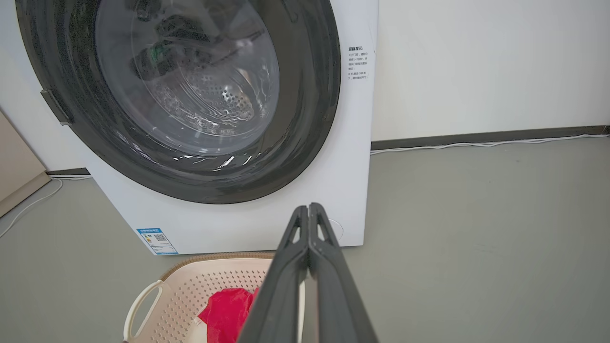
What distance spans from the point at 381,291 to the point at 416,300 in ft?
0.23

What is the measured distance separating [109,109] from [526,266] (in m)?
0.93

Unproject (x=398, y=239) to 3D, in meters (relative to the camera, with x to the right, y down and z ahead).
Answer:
(0.255, 0.133, 0.632)

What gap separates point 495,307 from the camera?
460mm

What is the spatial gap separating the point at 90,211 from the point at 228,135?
89.6 centimetres

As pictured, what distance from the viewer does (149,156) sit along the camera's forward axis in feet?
1.51

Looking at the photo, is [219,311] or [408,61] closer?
[219,311]

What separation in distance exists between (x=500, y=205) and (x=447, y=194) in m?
0.14

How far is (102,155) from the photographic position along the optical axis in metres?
0.45

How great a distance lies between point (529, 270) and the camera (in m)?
0.51

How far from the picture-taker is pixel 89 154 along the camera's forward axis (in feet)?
1.55

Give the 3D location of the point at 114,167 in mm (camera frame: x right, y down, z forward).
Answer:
(-379, -46, 462)

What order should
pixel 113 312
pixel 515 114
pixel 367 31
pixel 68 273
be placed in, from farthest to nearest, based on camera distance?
pixel 515 114 → pixel 68 273 → pixel 113 312 → pixel 367 31

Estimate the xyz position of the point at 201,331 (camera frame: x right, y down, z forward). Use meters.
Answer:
(-0.224, 0.308, 0.507)

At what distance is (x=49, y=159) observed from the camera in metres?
1.13

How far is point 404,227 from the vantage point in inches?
26.09

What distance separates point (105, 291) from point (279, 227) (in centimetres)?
52.2

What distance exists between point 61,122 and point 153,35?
227 mm

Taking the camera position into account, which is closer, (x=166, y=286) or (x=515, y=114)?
(x=166, y=286)

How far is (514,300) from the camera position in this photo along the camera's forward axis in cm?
46.5

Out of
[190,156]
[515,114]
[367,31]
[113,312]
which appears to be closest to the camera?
[367,31]

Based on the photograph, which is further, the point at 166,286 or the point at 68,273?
the point at 68,273

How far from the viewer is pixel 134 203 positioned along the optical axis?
55.1cm
